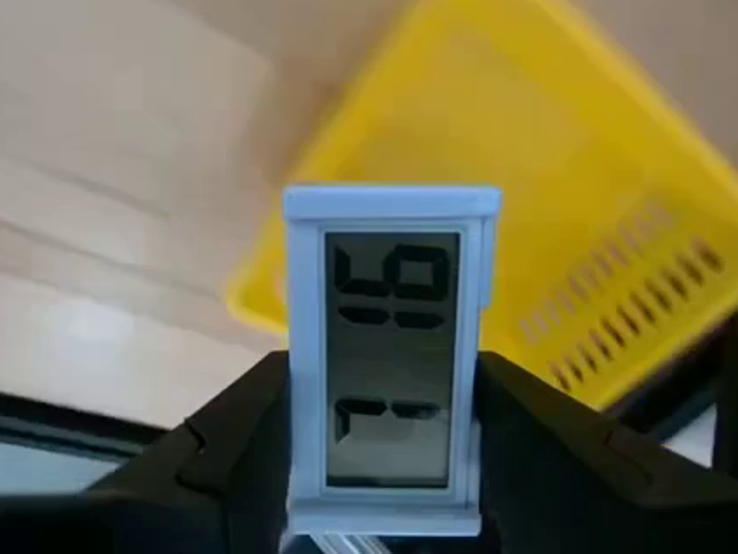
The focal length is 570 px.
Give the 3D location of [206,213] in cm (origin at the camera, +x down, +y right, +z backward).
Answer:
(-2.3, -6.0, -20.6)

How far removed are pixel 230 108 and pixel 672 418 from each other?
27.6 centimetres

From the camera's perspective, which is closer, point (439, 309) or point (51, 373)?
point (439, 309)

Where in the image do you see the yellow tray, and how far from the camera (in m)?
(566, 232), 0.238 m

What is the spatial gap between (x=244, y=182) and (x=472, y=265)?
128 millimetres

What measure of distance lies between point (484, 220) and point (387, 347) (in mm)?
26

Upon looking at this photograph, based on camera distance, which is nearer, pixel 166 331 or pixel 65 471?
pixel 166 331

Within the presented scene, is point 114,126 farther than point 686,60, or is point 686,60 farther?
point 686,60

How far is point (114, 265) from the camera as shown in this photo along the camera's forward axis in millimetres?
212

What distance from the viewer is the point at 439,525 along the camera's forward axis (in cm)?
9.8

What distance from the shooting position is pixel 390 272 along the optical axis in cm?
9.4

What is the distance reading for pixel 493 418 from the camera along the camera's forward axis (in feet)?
0.302

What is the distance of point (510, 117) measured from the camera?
20.2 cm

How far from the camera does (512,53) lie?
18.5 cm

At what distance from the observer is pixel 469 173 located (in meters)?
0.214

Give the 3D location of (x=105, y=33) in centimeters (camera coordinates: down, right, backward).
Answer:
(-7.2, -7.8, -16.2)

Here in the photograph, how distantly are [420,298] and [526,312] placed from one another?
0.177 metres

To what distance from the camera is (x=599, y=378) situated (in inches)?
8.71
